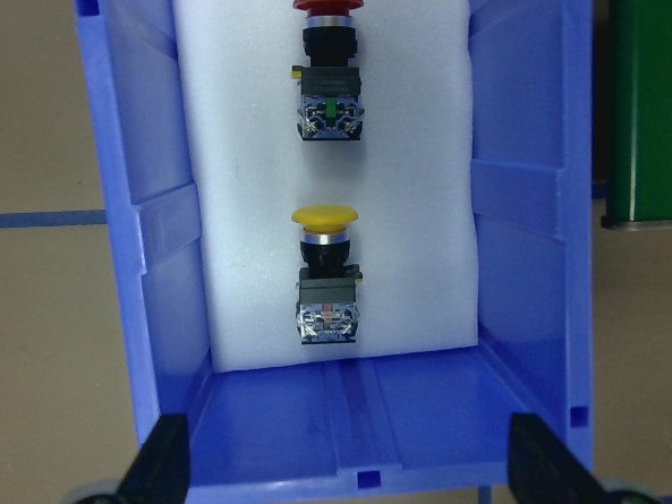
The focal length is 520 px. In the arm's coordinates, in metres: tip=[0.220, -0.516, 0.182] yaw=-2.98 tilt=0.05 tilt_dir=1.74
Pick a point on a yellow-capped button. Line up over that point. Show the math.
Yellow-capped button: at (321, 219)
Going straight down, the gripper lands at: (334, 300)
Offset right in the image ≈ -0.007 m
Offset up in the image ≈ 0.046 m
Image right, in the arm's axes = (cos(yaw), sin(yaw)) = (cos(-2.98), sin(-2.98)) = (-0.987, -0.161)
Image up, in the arm's axes = (-sin(yaw), cos(yaw)) = (0.161, -0.987)
Move = offset right * image right + offset up * image up = -0.007 * (-0.987, -0.161) + 0.046 * (0.161, -0.987) = (0.014, -0.044) m
Target = tip + move = (0.220, -0.516) + (0.014, -0.044) = (0.234, -0.560) m
Length of the move = sqrt(0.014^2 + (-0.044)^2) = 0.046 m
Lined up before the move (within 0.02 m)? 0.046 >= 0.02, so no
